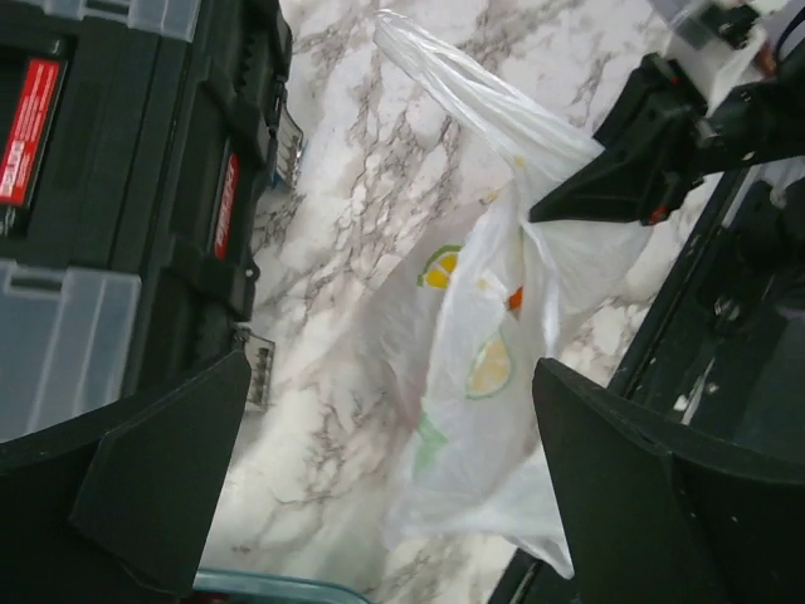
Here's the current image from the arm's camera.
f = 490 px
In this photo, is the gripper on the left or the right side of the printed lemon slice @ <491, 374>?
left

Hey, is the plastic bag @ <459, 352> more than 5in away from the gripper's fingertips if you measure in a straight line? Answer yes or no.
Yes.

